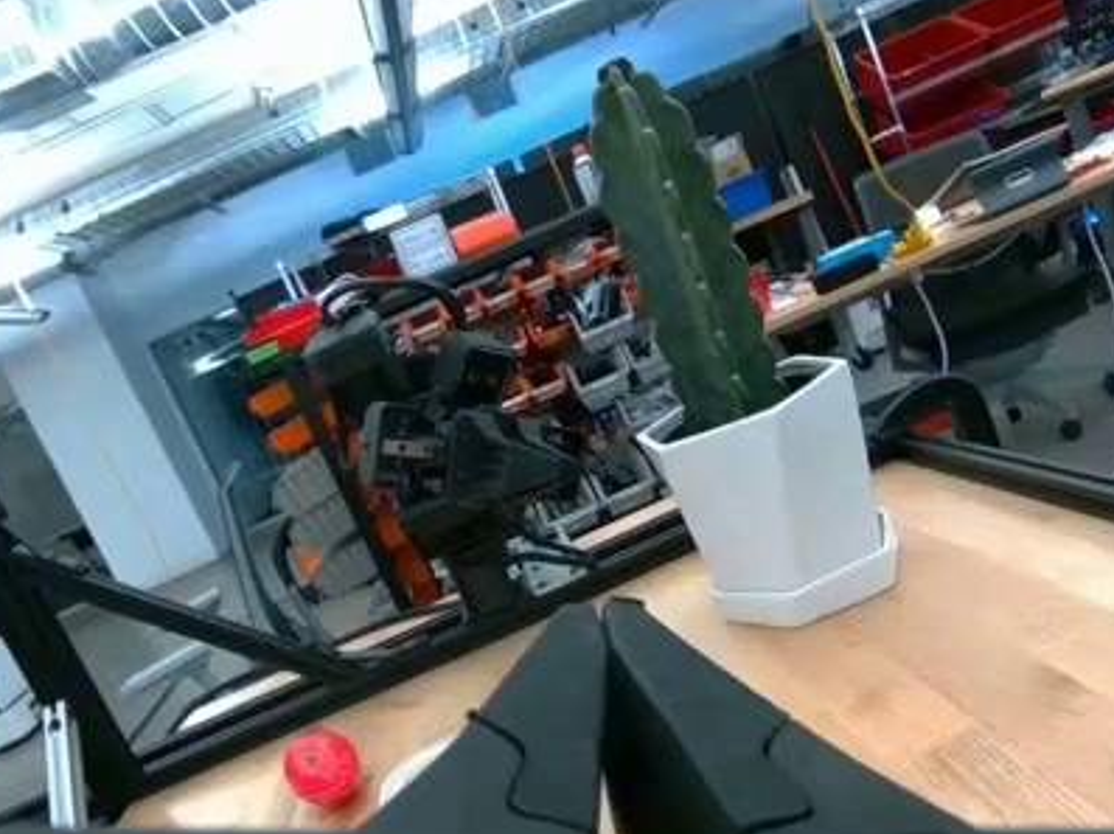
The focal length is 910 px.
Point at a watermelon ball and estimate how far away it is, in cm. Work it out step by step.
Position in the image: (324, 776)
Endpoints: (284, 769), (360, 769)
Span in the image = 360 − 284 = 76 px
True span ≈ 4.9 cm
Distance from the camera = focal length × true span / span in the image = 910 × 4.9 / 76 = 58.7 cm
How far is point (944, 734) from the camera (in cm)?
40.7
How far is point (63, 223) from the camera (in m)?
4.718
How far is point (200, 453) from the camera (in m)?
5.242
